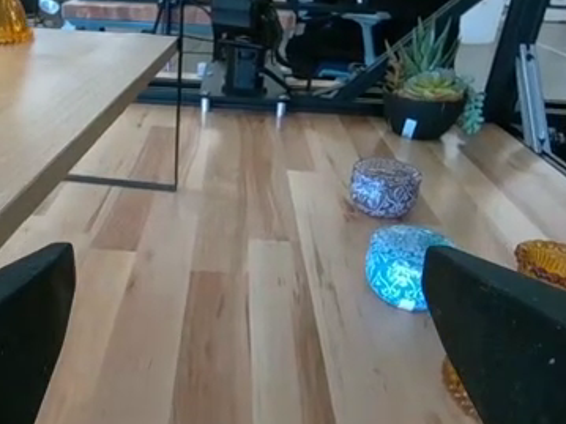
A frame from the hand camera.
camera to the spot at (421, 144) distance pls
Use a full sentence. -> In camera coordinates, the spot at (421, 144) has a depth of 0.682 m.
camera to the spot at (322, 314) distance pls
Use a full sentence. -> In camera coordinates, the spot at (322, 314) has a depth of 0.363 m.
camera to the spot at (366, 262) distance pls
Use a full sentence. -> In camera coordinates, the spot at (366, 262) has a depth of 0.425 m.
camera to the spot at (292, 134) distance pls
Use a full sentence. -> In camera coordinates, the spot at (292, 134) has a depth of 0.668 m.
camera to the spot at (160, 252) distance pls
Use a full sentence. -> In camera coordinates, the spot at (160, 252) has a depth of 0.401 m.
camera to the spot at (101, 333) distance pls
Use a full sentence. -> In camera coordinates, the spot at (101, 333) has a depth of 0.316 m.
